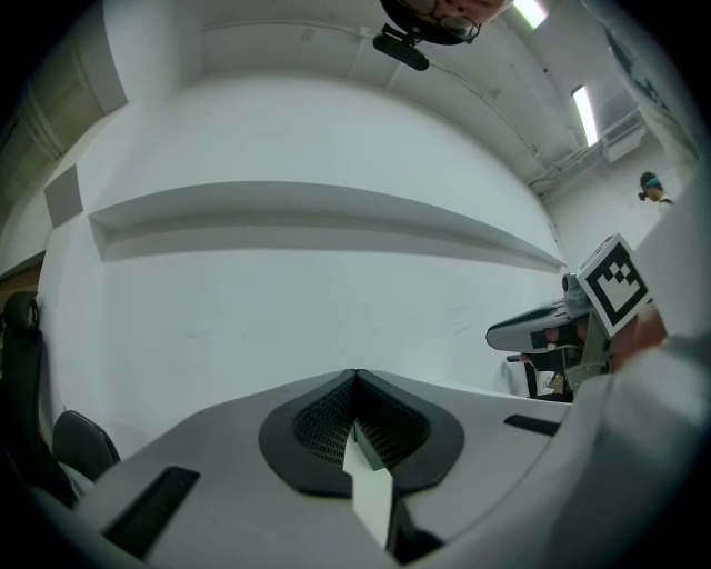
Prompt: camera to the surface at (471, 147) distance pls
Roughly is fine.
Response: around 1121mm

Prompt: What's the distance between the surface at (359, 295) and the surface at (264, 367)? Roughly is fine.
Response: around 396mm

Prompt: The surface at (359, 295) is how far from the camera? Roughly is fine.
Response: around 602mm

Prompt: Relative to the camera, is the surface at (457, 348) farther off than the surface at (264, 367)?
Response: yes

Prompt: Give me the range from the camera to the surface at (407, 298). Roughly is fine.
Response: around 658mm

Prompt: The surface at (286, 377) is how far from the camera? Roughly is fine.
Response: around 465mm

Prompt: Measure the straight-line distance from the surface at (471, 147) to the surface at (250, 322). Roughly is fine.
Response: around 2142mm

